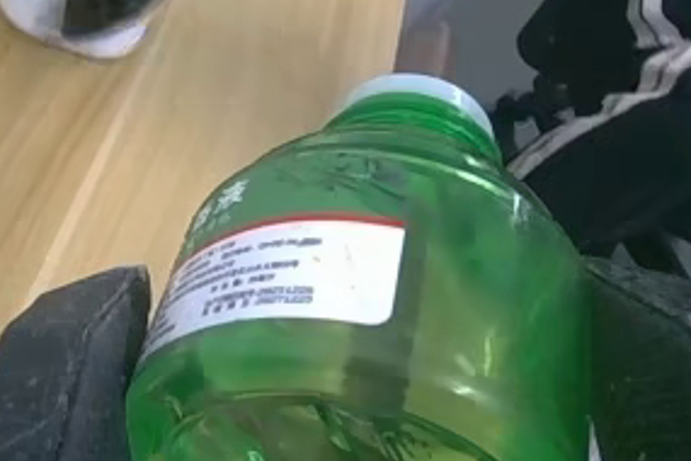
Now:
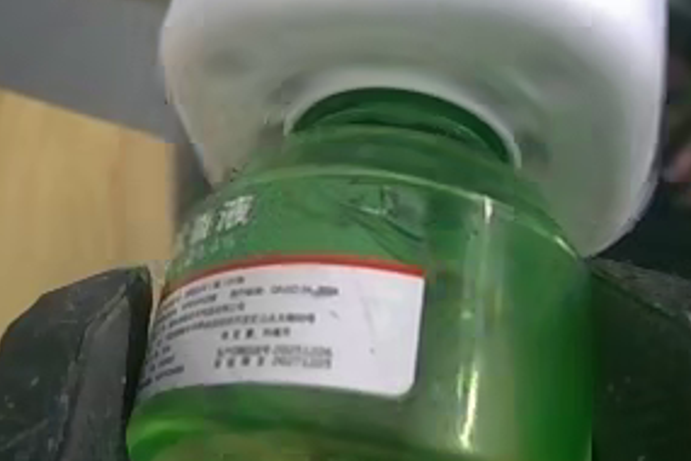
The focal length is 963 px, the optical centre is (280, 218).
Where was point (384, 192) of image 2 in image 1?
moved
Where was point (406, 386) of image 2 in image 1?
moved
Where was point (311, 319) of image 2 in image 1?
moved
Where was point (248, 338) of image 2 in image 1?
moved
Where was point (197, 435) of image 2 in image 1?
on the gripper
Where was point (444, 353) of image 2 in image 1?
moved
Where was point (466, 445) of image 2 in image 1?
moved
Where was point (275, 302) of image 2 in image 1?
moved
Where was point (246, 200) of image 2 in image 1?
moved
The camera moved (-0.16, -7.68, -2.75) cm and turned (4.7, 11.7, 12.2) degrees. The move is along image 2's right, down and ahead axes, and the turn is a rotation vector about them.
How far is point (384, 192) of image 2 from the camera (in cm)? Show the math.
In image 1: it moved, so can't triangulate
Depth ≈ 8.1 cm
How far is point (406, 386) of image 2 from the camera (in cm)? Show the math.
In image 1: it moved, so can't triangulate
Depth ≈ 7.4 cm
